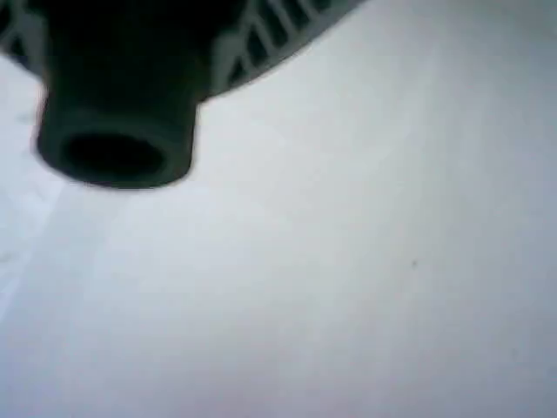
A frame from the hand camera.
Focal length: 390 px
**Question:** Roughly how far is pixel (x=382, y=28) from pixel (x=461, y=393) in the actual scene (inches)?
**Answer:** 9.0 inches

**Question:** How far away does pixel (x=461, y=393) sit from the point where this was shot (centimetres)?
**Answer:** 25.2 centimetres

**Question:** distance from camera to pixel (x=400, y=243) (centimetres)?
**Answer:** 23.6 centimetres

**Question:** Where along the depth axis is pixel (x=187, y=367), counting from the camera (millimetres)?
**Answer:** 237 millimetres

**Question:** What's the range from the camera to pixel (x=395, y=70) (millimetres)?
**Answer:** 223 millimetres

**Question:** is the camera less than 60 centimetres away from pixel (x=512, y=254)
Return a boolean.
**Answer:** True

